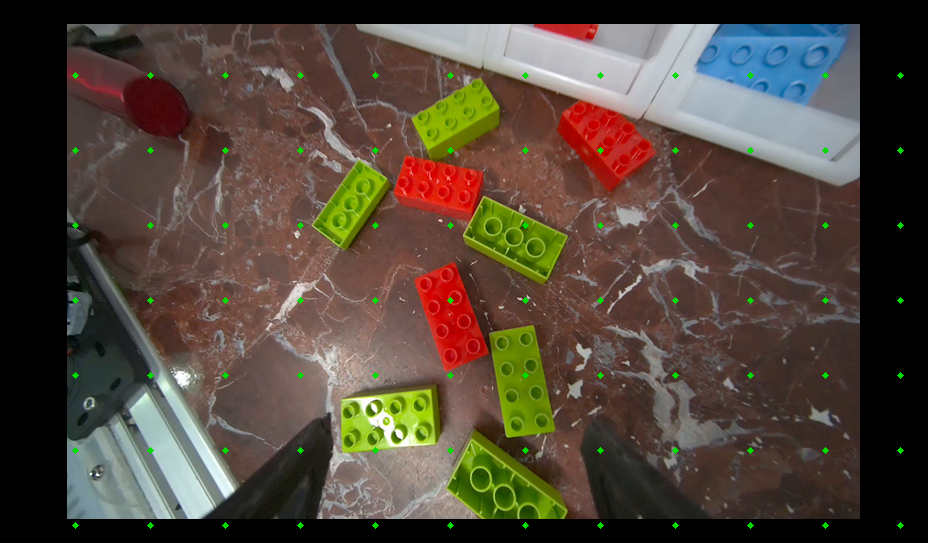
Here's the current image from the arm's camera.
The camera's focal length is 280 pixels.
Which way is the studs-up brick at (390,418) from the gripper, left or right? With the gripper as reference, the studs-up brick at (390,418) sits to the left.
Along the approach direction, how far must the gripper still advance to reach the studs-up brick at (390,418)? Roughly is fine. Looking down the gripper's axis, the fingertips are behind the studs-up brick at (390,418) by 62 mm.
